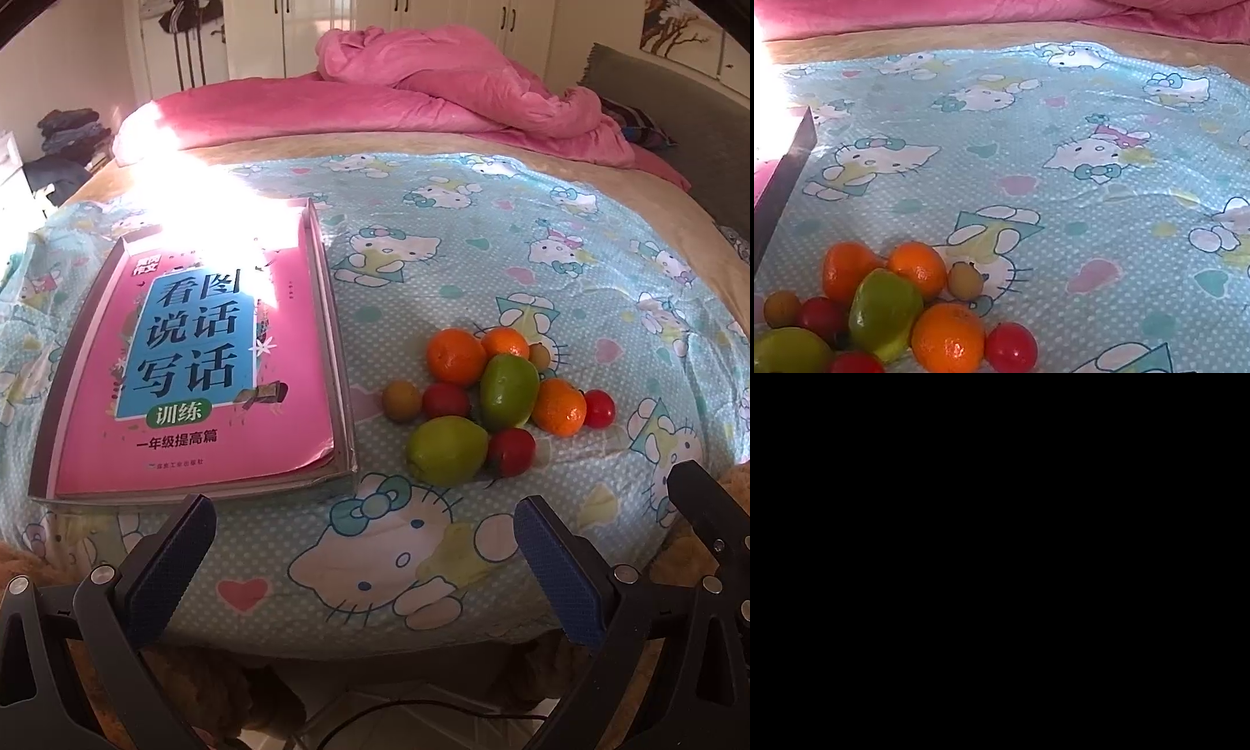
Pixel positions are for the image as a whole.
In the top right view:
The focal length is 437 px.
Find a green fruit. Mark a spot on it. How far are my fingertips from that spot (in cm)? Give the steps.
Where the fingertips would meet: pixel (989, 371), depth ≈ 12.9 cm
Green fruit: pixel (884, 311), depth ≈ 22.9 cm
Forward = object depth - fingertip depth = 22.9 - 12.9 = 10.0 cm
Right of the fingertips ≈ -5.6 cm
Down from the fingertips ≈ -0.4 cm
Distance = √(forward² + right² + down²) = √(10.0² + (-5.6)² + (-0.4)²) = 11.5 cm
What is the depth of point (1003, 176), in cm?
36.5
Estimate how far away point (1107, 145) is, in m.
0.39
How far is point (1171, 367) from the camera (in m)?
0.22
